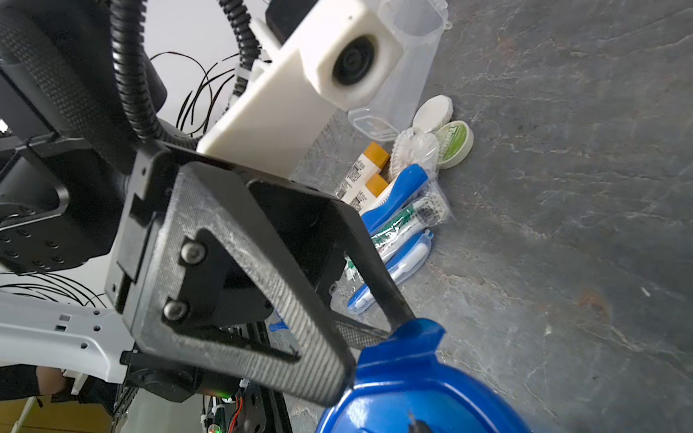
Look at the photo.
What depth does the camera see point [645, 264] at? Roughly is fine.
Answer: 20 cm.
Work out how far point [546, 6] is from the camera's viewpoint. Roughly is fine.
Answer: 34 cm.
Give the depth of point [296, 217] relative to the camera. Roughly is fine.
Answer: 16 cm.
